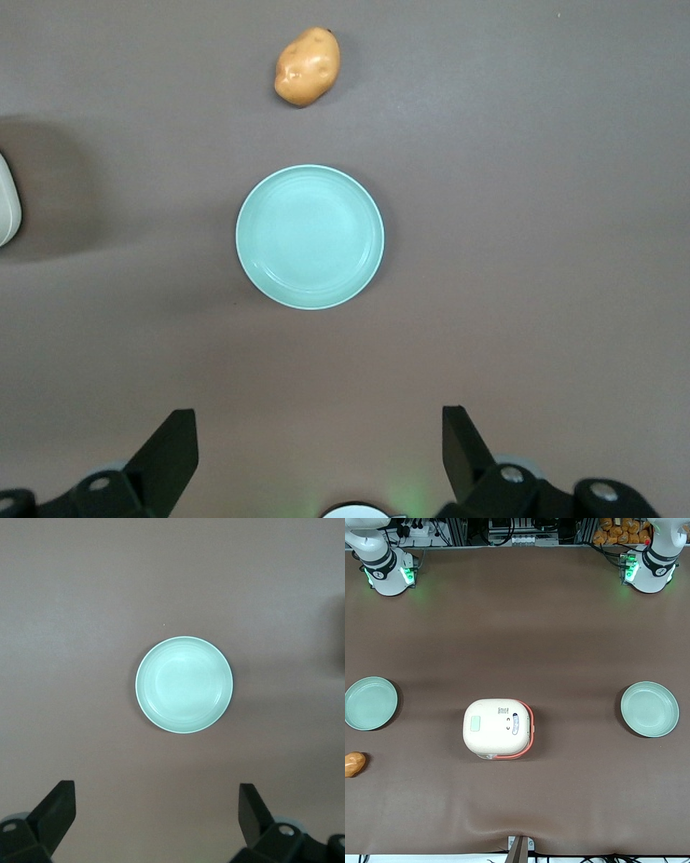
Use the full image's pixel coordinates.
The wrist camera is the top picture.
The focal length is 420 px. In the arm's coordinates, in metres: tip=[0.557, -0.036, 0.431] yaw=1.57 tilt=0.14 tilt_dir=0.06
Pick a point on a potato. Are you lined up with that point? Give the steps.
Potato: at (308, 67)
Going straight down, the gripper lands at: (340, 215)
Error right in the picture ≈ -0.031 m
Error up in the picture ≈ 0.180 m
Picture right, in the arm's axes = (cos(yaw), sin(yaw)) = (cos(1.57), sin(1.57)) = (0.001, 1.000)
Picture up, in the arm's axes = (-sin(yaw), cos(yaw)) = (-1.000, 0.001)
Move = error right · picture right + error up · picture up = -0.031 · (0.001, 1.000) + 0.180 · (-1.000, 0.001) = (-0.180, -0.031) m
Target = tip + move = (0.557, -0.036) + (-0.180, -0.031) = (0.377, -0.067) m
Length of the move = √((-0.180)² + (-0.031)²) = 0.183 m
Lined up (within 0.02 m)? 0.183 ≥ 0.02, so no
